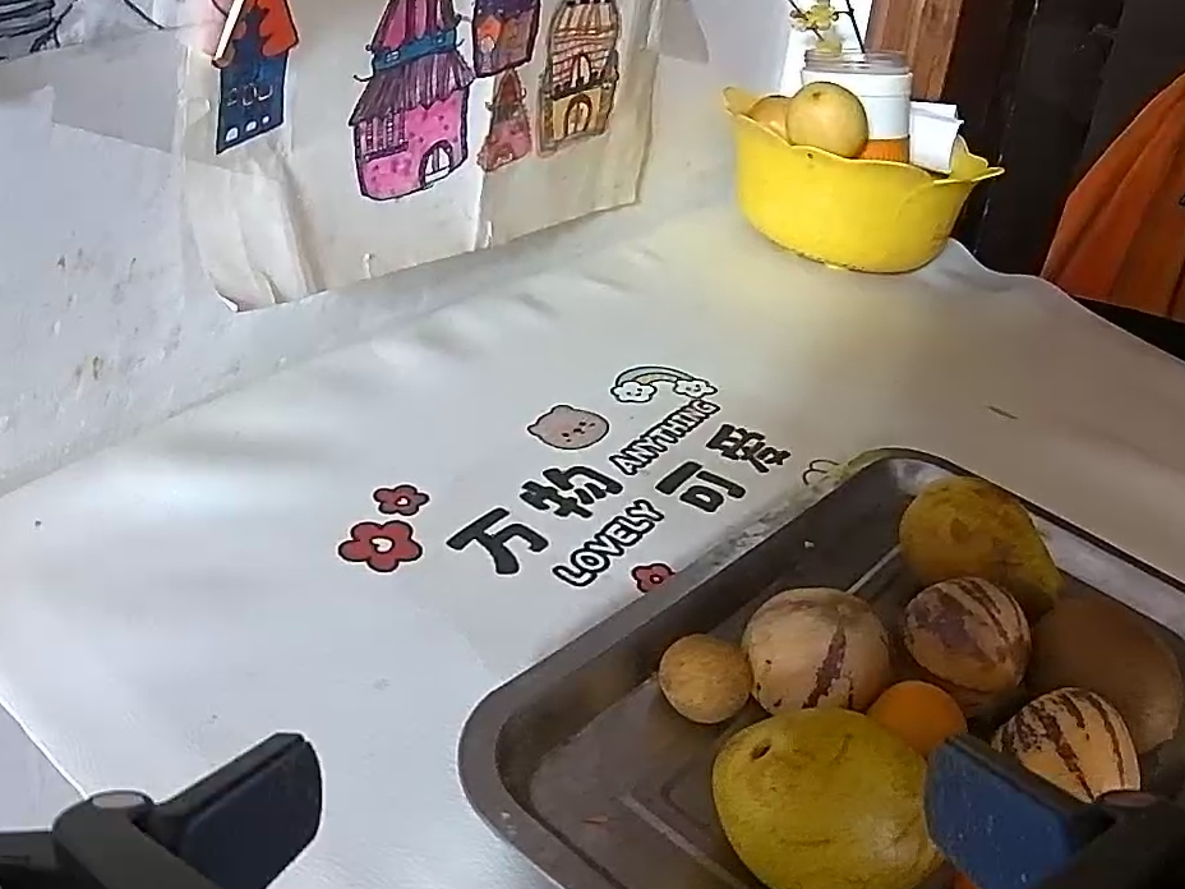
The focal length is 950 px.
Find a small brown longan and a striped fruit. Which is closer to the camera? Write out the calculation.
Small brown longan: pixel (702, 675), depth: about 29.4 cm
Striped fruit: pixel (1071, 737), depth: about 25.7 cm
Comparison: 25.7 < 29.4
Closer to the camera: striped fruit
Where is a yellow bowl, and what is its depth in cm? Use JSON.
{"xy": [852, 213], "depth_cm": 62.7}
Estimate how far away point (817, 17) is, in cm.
65.9
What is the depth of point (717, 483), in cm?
42.8
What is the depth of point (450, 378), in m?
0.469
